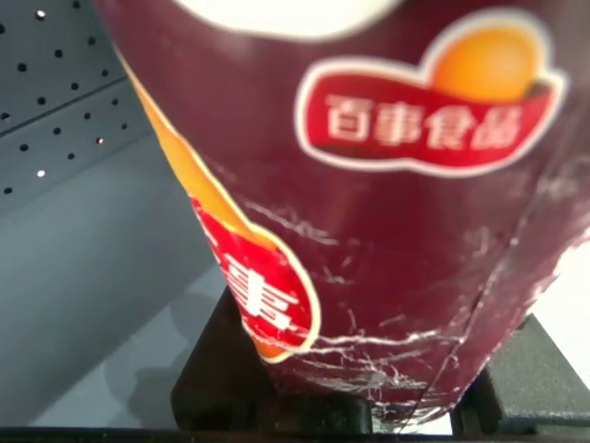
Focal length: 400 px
which farther the surface at (60,204) vs the surface at (49,276): surface at (60,204)
camera-to-surface at (14,225) distance (cm): 30
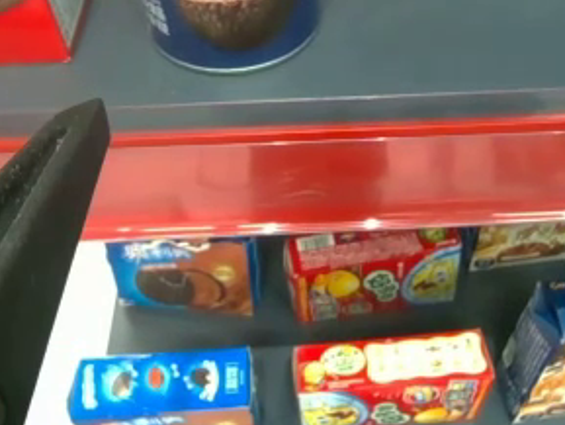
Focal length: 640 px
which farther the surface at (360,275) vs the surface at (135,159): surface at (360,275)
camera-to-surface at (403,118) distance (cm): 23
